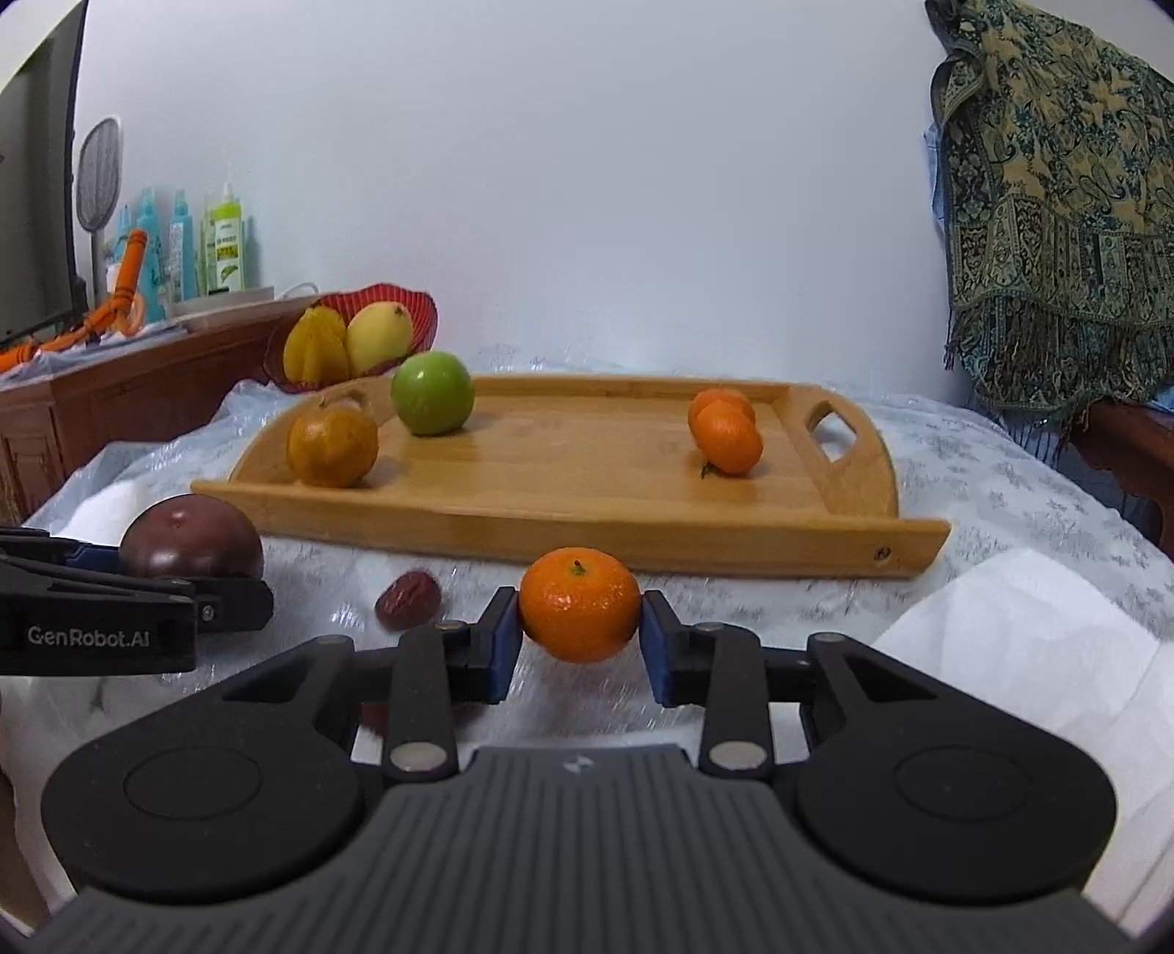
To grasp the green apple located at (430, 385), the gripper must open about 56 mm.
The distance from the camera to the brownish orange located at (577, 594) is 130 mm.
